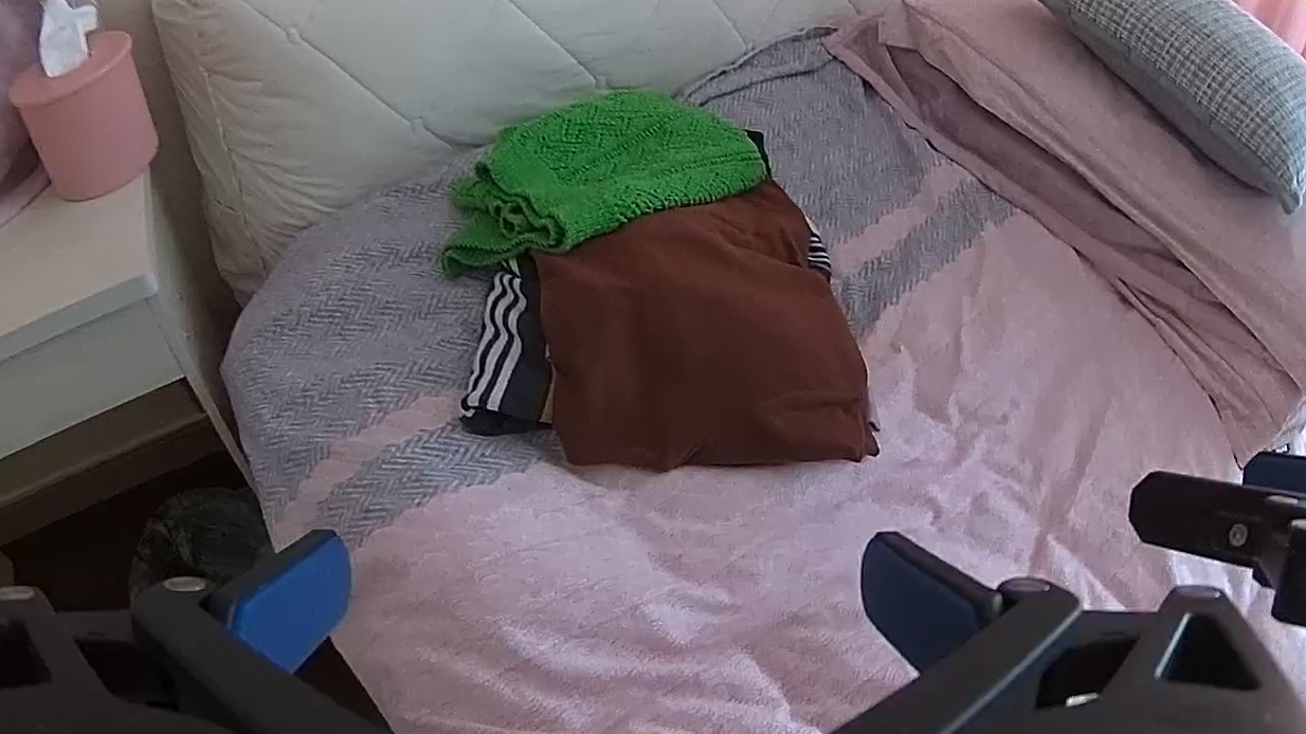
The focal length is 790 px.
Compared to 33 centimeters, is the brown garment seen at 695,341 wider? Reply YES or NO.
NO
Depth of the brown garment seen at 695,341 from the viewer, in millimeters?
610 millimeters
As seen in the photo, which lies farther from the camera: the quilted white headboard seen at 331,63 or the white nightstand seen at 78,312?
the quilted white headboard
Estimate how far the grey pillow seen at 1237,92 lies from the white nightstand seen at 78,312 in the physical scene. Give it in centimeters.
118.9 centimeters
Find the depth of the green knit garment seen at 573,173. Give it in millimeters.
725 millimeters
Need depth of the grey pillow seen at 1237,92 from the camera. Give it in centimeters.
62.5 centimeters
